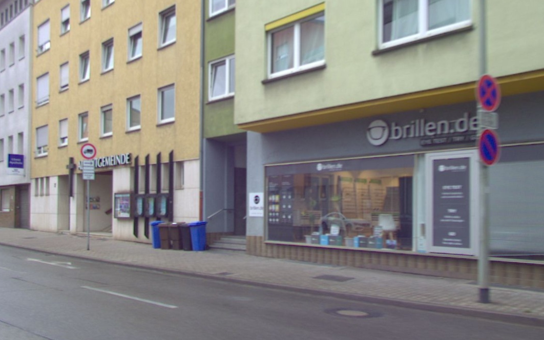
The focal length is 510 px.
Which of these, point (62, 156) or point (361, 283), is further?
point (62, 156)

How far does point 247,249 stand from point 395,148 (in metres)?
5.84

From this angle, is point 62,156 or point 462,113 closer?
point 462,113

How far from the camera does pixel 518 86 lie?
32.5ft

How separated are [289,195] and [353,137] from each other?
258 cm

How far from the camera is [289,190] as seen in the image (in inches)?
572

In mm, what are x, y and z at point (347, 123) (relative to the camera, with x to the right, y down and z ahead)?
(1899, -1148, 13236)

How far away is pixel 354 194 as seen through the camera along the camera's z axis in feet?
62.6

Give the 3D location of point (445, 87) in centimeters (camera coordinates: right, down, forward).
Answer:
(342, -158, 1036)

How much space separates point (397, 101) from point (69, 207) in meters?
21.1

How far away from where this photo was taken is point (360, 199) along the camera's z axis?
62.8 feet

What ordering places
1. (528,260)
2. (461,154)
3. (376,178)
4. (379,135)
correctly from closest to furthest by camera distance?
(528,260) → (461,154) → (379,135) → (376,178)

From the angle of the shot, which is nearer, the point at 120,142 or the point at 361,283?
the point at 361,283

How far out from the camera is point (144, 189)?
67.9ft

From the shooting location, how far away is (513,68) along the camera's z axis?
9.44 metres

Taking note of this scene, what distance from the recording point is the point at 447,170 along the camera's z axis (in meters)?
11.2

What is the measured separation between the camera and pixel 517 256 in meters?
10.1

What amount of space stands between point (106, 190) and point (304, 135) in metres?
15.6

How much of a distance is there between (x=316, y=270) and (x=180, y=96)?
9153 mm

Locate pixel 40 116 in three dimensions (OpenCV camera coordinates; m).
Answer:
(-13.38, -3.01, 29.09)

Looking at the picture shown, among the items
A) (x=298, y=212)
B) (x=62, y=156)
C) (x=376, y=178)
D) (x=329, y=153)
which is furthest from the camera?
(x=62, y=156)

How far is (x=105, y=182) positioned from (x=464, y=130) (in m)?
20.2

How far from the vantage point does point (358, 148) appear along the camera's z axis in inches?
509
